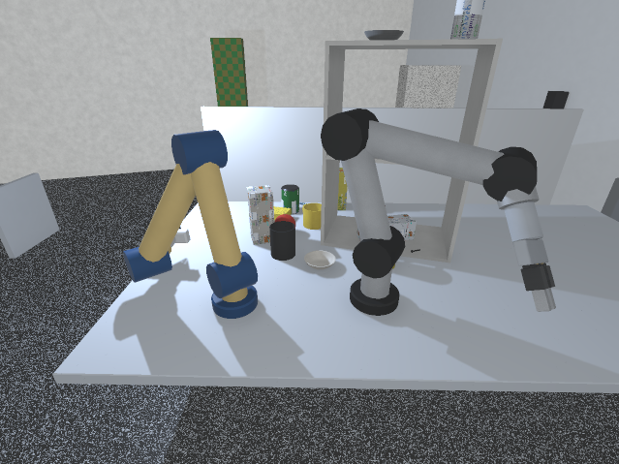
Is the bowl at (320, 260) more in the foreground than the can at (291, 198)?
yes
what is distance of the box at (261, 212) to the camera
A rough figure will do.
1102 millimetres
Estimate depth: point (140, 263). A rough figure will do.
838 millimetres
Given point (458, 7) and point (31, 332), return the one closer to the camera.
point (458, 7)
